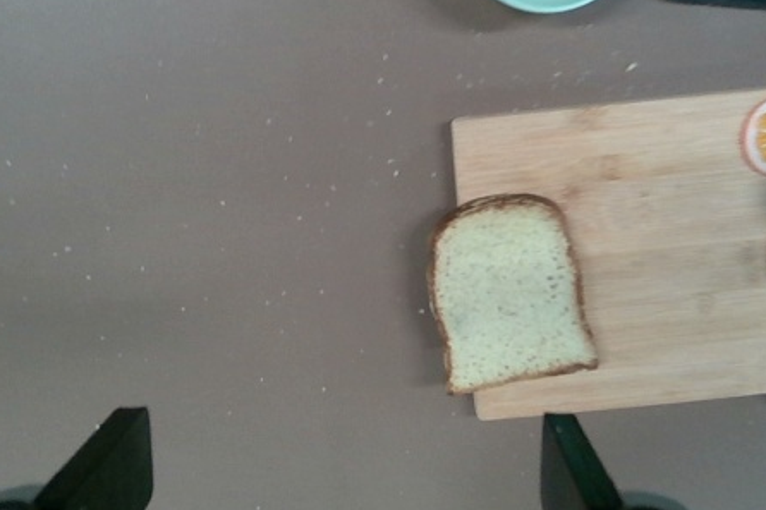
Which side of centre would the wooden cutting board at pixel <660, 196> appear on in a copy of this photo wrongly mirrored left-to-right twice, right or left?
right
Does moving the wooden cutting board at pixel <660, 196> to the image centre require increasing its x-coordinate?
no
